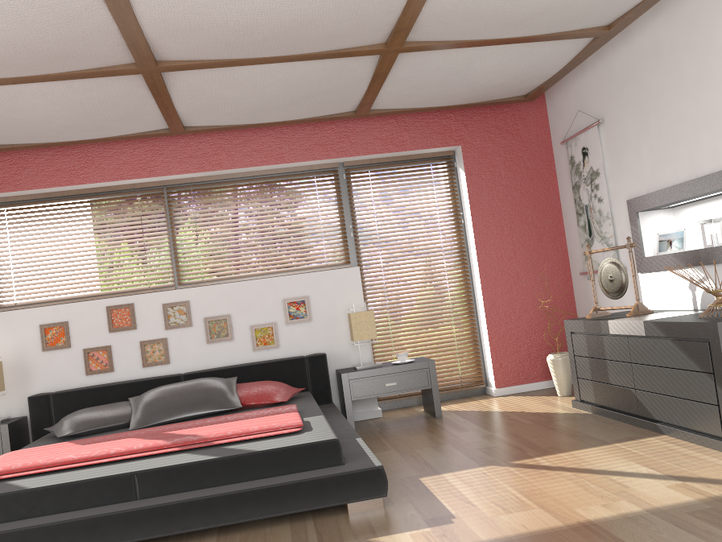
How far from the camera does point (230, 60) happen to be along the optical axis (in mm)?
4032

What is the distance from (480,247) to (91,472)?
3623 mm

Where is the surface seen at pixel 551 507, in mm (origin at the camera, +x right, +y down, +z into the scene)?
(764, 948, 2849)

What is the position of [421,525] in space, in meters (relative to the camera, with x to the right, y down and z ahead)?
(0.24, 1.02, 2.85)

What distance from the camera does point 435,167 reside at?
20.0 ft

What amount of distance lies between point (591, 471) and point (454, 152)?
3.48 metres

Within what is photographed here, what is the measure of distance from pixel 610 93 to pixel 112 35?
11.0 ft

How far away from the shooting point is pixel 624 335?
416cm

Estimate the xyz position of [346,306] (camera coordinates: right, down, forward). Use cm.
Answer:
(-11, 28, 564)

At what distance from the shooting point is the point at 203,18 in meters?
3.36

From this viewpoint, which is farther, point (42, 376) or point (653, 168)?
point (42, 376)

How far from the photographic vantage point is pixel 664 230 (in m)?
4.86

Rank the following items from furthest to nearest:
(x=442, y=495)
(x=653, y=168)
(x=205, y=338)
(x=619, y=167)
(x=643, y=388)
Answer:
(x=205, y=338) > (x=619, y=167) > (x=653, y=168) > (x=643, y=388) > (x=442, y=495)

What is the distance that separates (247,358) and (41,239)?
75.1 inches

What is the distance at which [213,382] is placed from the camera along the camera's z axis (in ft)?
15.8

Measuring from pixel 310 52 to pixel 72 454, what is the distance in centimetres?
250

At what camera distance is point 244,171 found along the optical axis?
229 inches

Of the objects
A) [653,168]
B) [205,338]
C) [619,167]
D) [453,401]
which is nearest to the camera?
[653,168]

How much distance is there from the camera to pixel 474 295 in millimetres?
6107

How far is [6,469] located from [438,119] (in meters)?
4.08

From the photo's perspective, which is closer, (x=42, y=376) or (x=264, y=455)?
(x=264, y=455)

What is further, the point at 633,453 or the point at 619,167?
the point at 619,167

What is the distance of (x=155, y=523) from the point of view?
3011mm
